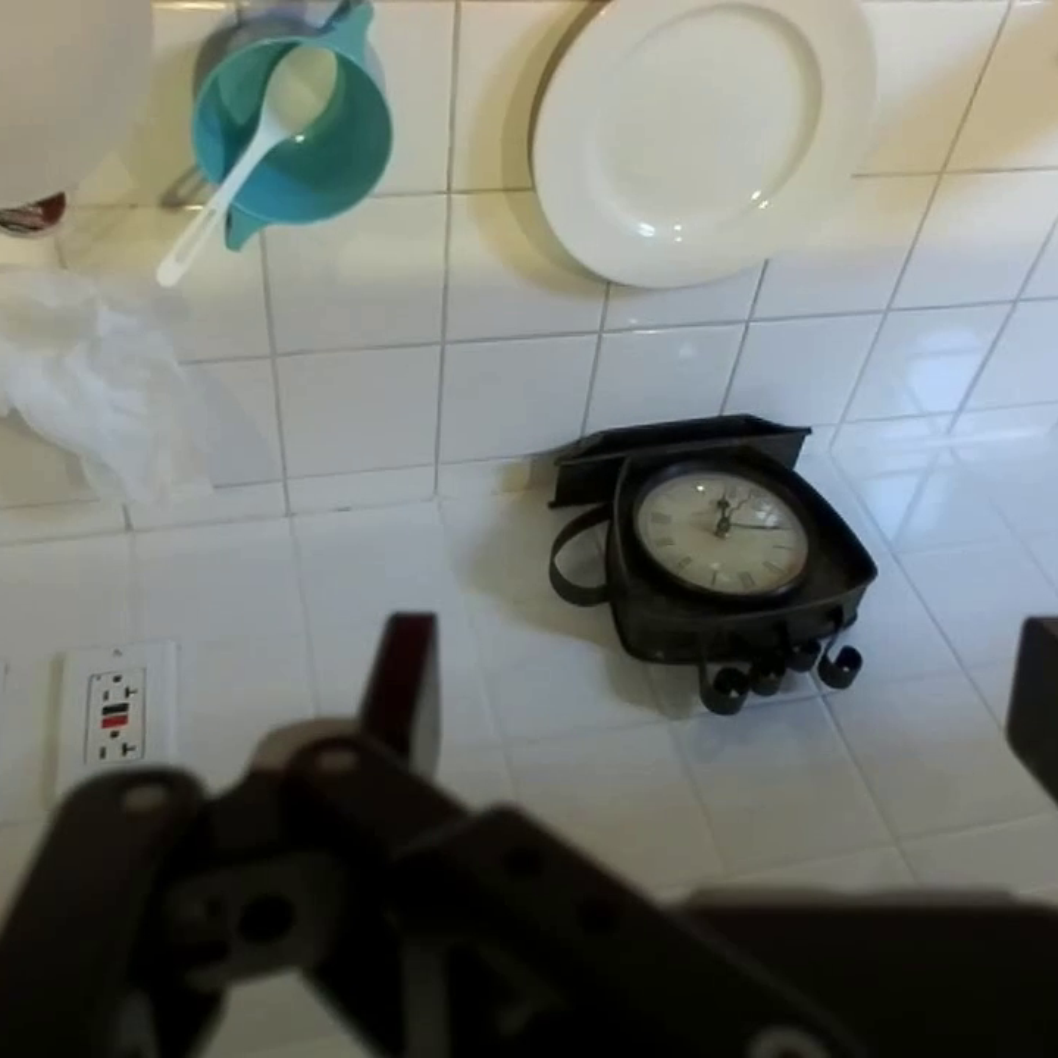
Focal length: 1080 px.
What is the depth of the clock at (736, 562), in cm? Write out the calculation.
Actual span: about 21.7 cm
Edges: (553, 586), (863, 547)
Apparent span = sqrt((863 - 553)^2 + (586 - 547)^2) = 312 px
Depth = focal length * actual span / apparent span = 1080 * 21.7 / 312 = 75.1 cm
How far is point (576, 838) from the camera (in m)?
0.629
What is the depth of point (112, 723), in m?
0.640
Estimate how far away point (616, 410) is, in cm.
79.1
